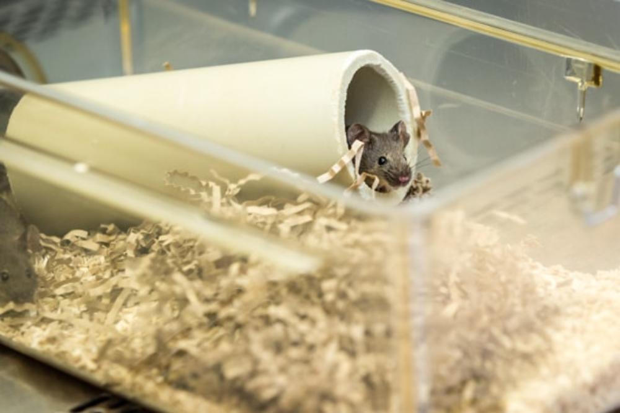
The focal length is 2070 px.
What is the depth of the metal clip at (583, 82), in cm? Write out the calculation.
Endpoints: (585, 61), (579, 122)
Actual span ≈ 2.3 cm
Span in the image = √((585 - 579)² + (122 - 61)²) = 61 px
Depth = focal length × actual span / span in the image = 2070 × 2.3 / 61 = 78.0 cm
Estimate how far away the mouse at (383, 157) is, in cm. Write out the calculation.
Endpoints: (397, 121), (397, 188)
Actual span ≈ 2.4 cm
Span in the image = 188 - 121 = 67 px
Depth = focal length × actual span / span in the image = 2070 × 2.4 / 67 = 74.1 cm
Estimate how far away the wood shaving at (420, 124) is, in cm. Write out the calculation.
Endpoints: (400, 72), (439, 165)
Actual span ≈ 3.7 cm
Span in the image = √((439 - 400)² + (165 - 72)²) = 101 px
Depth = focal length × actual span / span in the image = 2070 × 3.7 / 101 = 75.8 cm
